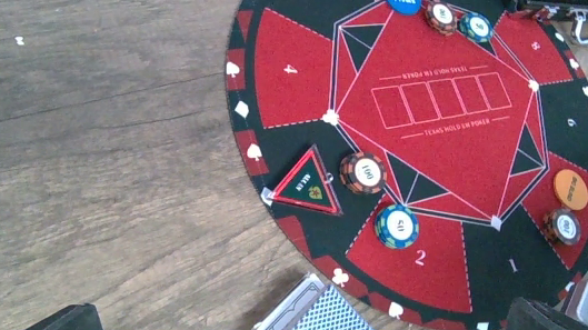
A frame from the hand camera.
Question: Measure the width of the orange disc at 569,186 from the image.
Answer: 4.9cm

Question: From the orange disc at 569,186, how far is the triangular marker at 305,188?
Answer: 32.9cm

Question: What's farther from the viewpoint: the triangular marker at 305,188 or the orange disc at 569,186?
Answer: the orange disc

